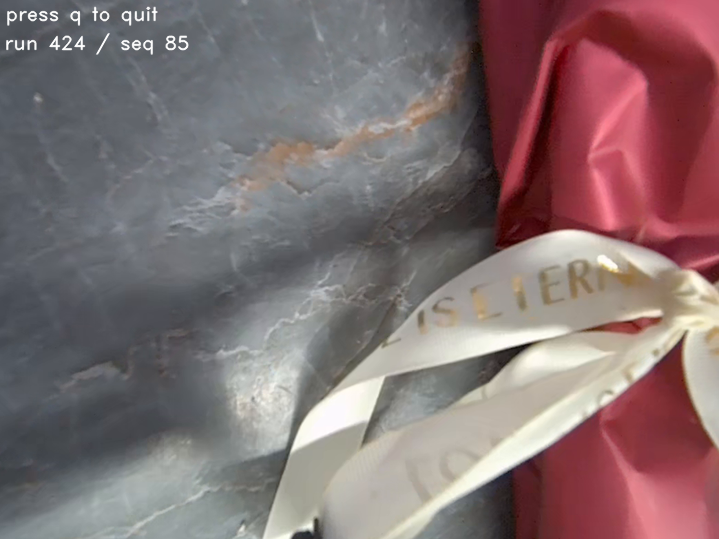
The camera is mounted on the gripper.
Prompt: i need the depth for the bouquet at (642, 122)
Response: Looks like 10.9 cm.

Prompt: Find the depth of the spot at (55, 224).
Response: 9.5 cm or so.

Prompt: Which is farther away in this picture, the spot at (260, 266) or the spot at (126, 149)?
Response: the spot at (260, 266)

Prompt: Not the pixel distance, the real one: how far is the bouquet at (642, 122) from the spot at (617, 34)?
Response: About 1.9 cm, straight-line.

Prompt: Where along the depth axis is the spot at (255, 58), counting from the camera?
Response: 11.3 cm from the camera.

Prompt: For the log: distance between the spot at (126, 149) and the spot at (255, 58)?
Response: ~3.7 cm

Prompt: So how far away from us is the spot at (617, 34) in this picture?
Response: That's 10.0 cm.

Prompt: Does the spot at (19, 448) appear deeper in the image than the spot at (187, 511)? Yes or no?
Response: no

